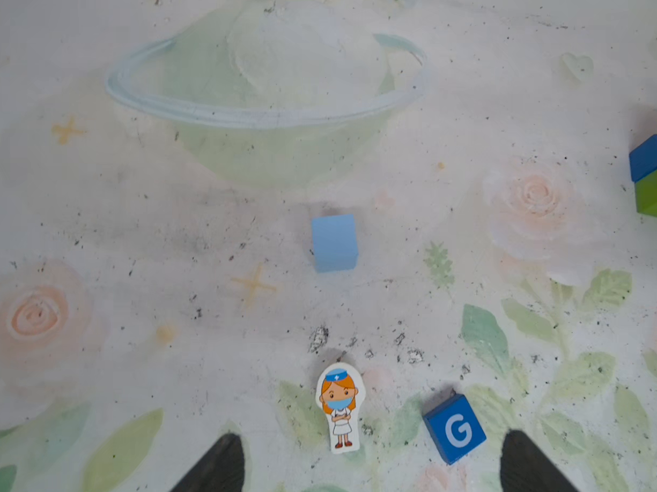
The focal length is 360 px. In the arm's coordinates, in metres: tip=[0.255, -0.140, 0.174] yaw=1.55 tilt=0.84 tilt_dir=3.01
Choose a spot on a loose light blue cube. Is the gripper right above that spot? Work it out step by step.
Loose light blue cube: pixel (334, 243)
Where the gripper would land: (344, 424)
Error right in the image ≈ -0.009 m
Error up in the image ≈ 0.107 m
Image right, in the arm's axes = (cos(yaw), sin(yaw)) = (cos(1.55), sin(1.55)) = (0.021, 1.000)
Image up, in the arm's axes = (-sin(yaw), cos(yaw)) = (-1.000, 0.021)
Move = error right × image right + error up × image up = -0.009 × (0.021, 1.000) + 0.107 × (-1.000, 0.021) = (-0.107, -0.007) m
Goal = tip + move = (0.255, -0.140) + (-0.107, -0.007) = (0.148, -0.147) m
Distance to move = √((-0.107)² + (-0.007)²) = 0.107 m
Lined up (within 0.02 m)? 0.107 ≥ 0.02, so no
